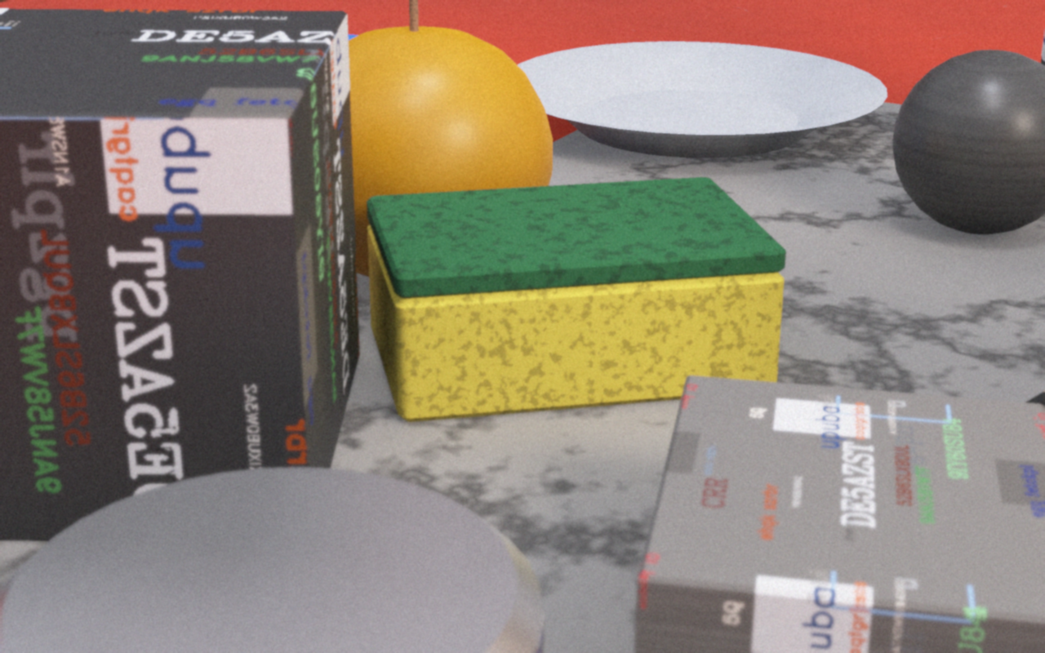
The distance from the camera to the ball at [976, 142] is 47.0 cm.
With the sponge at [568, 295] set to zero depth, the plate at [699, 95] sits at 27.7 cm.
From the lens, pixel [237, 35] is about 35.1 cm away.
Of pixel [753, 415] and pixel [973, 567], the shallower in depth is pixel [973, 567].
A string stretched from pixel [537, 144] to the ball at [976, 142] would measure 13.3 cm.
